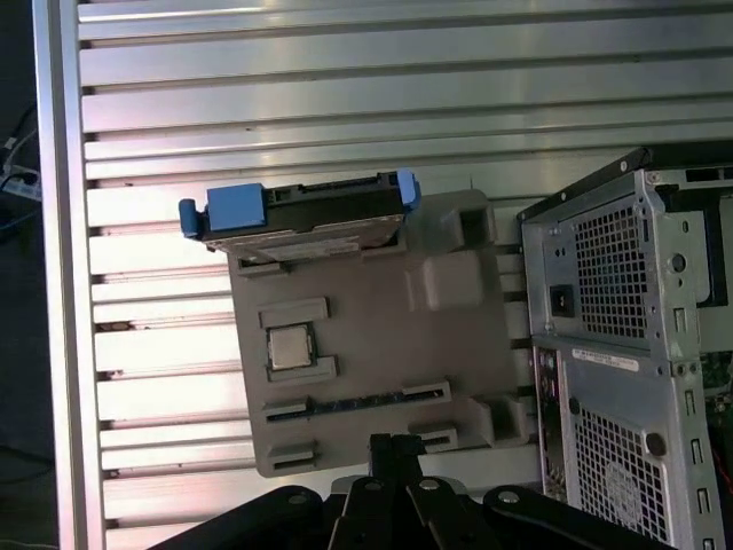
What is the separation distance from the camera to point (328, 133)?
382 millimetres

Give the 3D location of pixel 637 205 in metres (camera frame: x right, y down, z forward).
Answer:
(0.134, -0.037, 0.221)

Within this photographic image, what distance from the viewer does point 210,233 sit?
220 mm

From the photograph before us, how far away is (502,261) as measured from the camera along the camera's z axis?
380 millimetres

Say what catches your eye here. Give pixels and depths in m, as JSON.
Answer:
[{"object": "small square chip", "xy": [289, 347], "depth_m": 0.356}, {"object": "disk", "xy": [304, 217], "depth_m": 0.223}, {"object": "stand", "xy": [378, 332], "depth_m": 0.368}]

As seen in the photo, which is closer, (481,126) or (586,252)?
(586,252)

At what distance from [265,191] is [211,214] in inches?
1.10

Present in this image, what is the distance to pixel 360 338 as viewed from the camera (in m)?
0.367

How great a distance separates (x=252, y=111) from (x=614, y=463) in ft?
1.199

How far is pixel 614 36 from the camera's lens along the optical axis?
39.0 centimetres

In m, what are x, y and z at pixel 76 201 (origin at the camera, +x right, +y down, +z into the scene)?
(-0.240, -0.067, 0.374)

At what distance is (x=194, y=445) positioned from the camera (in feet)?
1.213

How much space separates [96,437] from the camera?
1.206 feet

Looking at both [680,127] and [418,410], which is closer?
[418,410]

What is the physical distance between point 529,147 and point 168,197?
307 mm

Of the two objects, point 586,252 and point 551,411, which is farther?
point 551,411

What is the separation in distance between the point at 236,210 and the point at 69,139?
0.259 m

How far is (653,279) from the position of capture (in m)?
0.213
